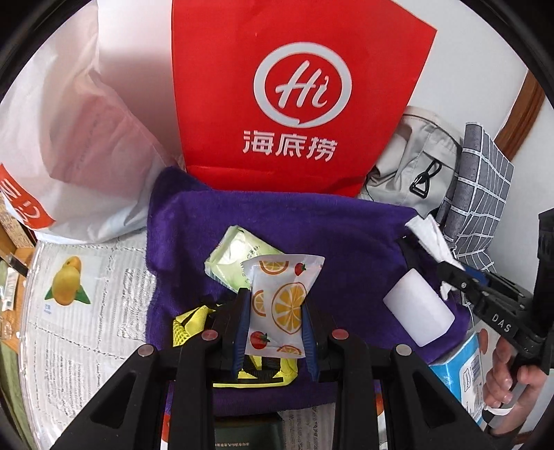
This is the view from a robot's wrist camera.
Say the depth of the point at <256, 154>. Use cm. Leave out the unit.
20.8
I'm trying to tell which is farther from the camera, the point at <128, 195> or the point at <394, 252>.
point at <394, 252>
Camera distance of the point at <258, 89> (cm)? Leave out the unit.
14.6
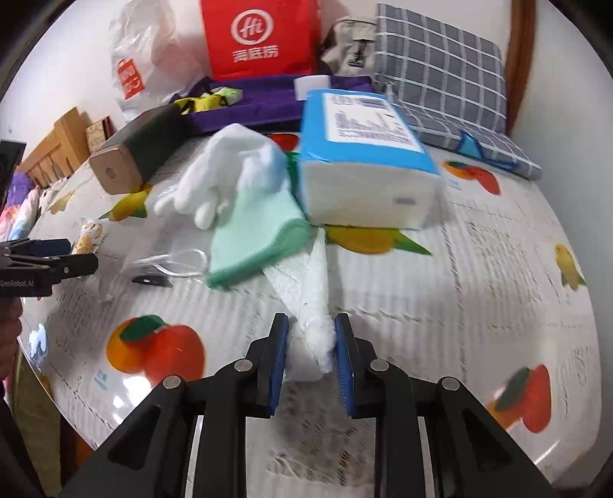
Say the depth of the point at <302, 333>. Use cm. Leave out the unit.
11.0
I'm trying to tell which is farther from the camera, the point at <413, 295> or the point at <340, 98>.
point at <340, 98>
Camera distance of the point at <335, 78> (cm)? Leave out the unit.
34.5
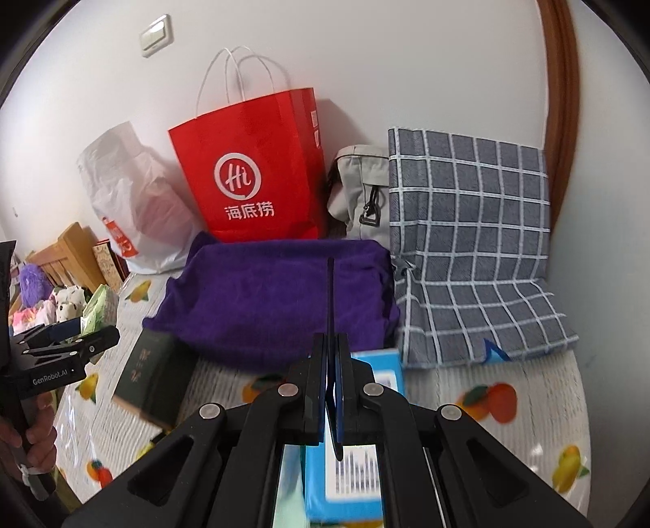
Say the depth of the point at <237, 140>. Use cm. Leave out the unit.
31.6
I'm trying to tell which is farther from the camera, the point at <481, 268> or the point at <488, 327>.
point at <481, 268>
Camera distance of the point at <412, 320> (cm)? Leave out the unit.
27.2
